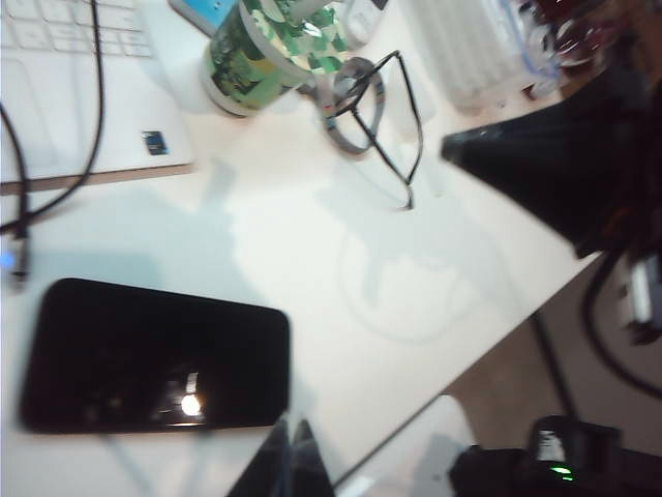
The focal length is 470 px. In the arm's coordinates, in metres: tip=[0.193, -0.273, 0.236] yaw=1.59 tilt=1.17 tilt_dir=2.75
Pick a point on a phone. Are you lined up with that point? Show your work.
Phone: pixel (127, 357)
Going straight down, the gripper lands at: (27, 469)
Error right in the image ≈ 0.031 m
Error up in the image ≈ 0.060 m
Image right, in the arm's axes = (cos(yaw), sin(yaw)) = (cos(1.59), sin(1.59)) = (-0.019, 1.000)
Image up, in the arm's axes = (-sin(yaw), cos(yaw)) = (-1.000, -0.019)
Move = error right × image right + error up × image up = 0.031 × (-0.019, 1.000) + 0.060 × (-1.000, -0.019) = (-0.061, 0.030) m
Target = tip + move = (0.193, -0.273) + (-0.061, 0.030) = (0.132, -0.243) m
Distance to move = √((-0.061)² + 0.030²) = 0.068 m
Lined up (within 0.02 m)? 0.068 ≥ 0.02, so no
